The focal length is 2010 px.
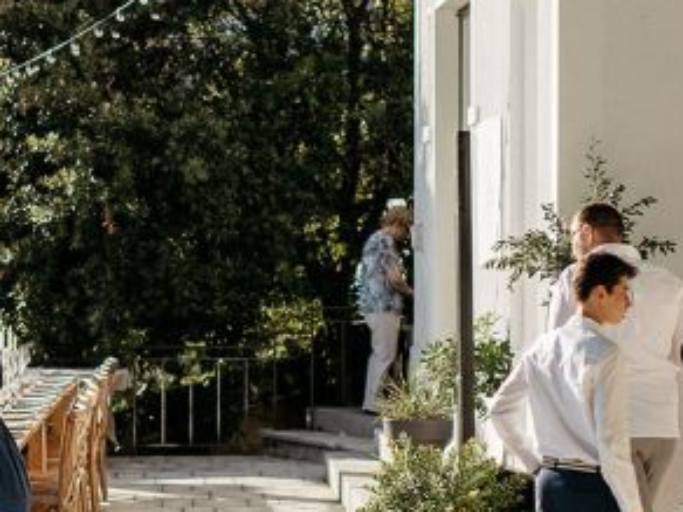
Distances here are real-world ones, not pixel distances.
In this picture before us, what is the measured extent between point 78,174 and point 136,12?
2.18m

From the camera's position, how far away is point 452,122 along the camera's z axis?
54.4ft

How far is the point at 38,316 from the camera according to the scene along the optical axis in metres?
21.4

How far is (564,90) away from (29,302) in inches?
437

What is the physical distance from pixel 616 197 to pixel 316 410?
894 centimetres

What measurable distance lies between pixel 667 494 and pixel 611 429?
2.37 meters

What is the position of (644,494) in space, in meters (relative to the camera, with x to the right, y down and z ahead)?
(1.23, 0.97, 8.28)

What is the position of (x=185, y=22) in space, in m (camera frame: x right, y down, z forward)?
(-1.73, -2.61, 22.36)

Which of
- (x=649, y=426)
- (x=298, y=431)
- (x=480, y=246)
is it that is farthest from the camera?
(x=298, y=431)

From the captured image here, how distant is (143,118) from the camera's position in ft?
68.6

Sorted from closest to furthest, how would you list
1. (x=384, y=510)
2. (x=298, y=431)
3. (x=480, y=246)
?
1. (x=384, y=510)
2. (x=480, y=246)
3. (x=298, y=431)

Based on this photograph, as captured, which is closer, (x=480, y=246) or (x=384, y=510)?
(x=384, y=510)

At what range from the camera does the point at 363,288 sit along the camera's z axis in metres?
18.3

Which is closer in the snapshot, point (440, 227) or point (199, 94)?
point (440, 227)

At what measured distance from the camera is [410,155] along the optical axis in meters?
23.1

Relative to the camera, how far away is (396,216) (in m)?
18.8

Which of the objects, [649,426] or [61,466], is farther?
[61,466]

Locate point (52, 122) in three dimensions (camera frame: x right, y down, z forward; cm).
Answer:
(-311, -144, 2156)

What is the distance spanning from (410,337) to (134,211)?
12.6 ft

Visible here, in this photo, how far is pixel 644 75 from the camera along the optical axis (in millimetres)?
11484

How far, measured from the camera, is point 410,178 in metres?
23.2

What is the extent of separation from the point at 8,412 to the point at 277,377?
9186 mm

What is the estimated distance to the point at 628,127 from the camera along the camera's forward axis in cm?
1148
